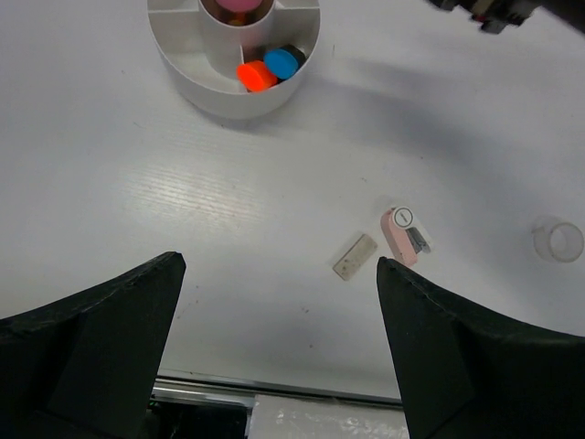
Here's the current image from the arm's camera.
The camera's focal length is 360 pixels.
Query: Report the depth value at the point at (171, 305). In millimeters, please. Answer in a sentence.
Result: From where the picture was taken, the point at (171, 305) is about 139 millimeters away.
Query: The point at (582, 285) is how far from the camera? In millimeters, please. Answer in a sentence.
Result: In camera coordinates, the point at (582, 285) has a depth of 448 millimeters.
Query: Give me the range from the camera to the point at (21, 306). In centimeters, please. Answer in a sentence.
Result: The camera sees the point at (21, 306) at a depth of 35.1 centimeters.
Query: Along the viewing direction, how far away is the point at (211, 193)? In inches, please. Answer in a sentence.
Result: The camera is separated from the point at (211, 193) by 15.1 inches.
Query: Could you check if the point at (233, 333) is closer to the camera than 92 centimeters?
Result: yes
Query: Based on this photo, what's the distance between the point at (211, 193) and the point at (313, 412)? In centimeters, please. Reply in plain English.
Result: Straight-line distance, the point at (211, 193) to the point at (313, 412): 26.1 centimeters.
